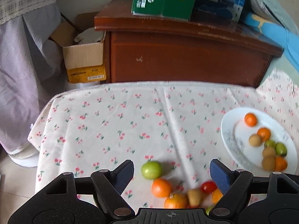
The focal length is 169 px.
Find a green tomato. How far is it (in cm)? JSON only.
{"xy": [151, 170], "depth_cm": 22.7}
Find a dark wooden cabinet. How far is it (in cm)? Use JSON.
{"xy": [185, 56], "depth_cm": 36.4}
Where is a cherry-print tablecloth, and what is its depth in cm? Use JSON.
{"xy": [136, 124], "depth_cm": 30.9}
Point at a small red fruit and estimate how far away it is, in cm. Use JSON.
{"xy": [208, 186], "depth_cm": 23.2}
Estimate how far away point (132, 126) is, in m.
0.305
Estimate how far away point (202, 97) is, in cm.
40.4
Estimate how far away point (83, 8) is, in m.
0.509
